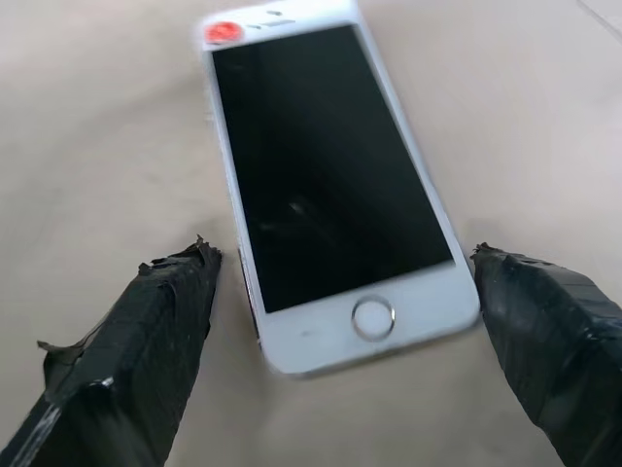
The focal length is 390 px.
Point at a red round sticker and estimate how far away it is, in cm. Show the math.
Pixel: (225, 31)
Edges: (205, 34), (242, 29)
Span in the image = sqrt((242 - 205)**2 + (34 - 29)**2) = 37 px
True span ~ 1.2 cm
Distance from the camera = focal length * true span / span in the image = 390 * 1.2 / 37 = 12.6 cm
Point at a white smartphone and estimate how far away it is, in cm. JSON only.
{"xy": [357, 272], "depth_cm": 9.5}
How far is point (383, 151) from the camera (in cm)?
10.9
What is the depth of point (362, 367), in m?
0.088
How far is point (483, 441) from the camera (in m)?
0.077
